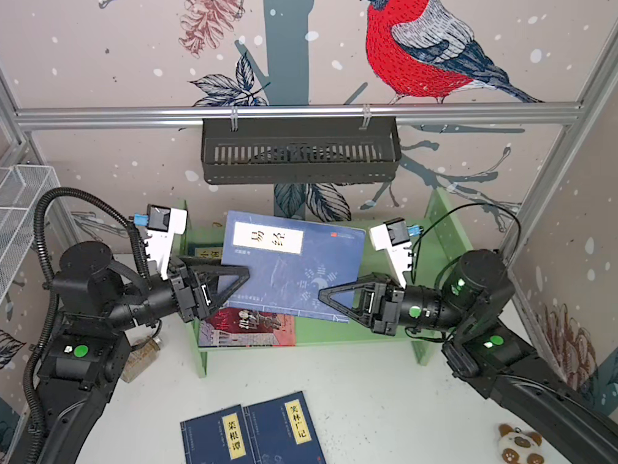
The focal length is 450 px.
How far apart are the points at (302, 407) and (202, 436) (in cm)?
21.1
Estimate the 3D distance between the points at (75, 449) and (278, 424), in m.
0.509
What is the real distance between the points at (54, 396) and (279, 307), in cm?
29.1
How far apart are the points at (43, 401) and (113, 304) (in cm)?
12.7
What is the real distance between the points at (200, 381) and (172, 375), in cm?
6.5
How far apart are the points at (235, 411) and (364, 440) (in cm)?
26.8
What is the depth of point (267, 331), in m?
0.915
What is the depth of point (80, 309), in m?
0.497
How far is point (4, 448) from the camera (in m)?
0.931
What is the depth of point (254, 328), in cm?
91.9
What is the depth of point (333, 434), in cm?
90.9
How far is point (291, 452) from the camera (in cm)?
87.2
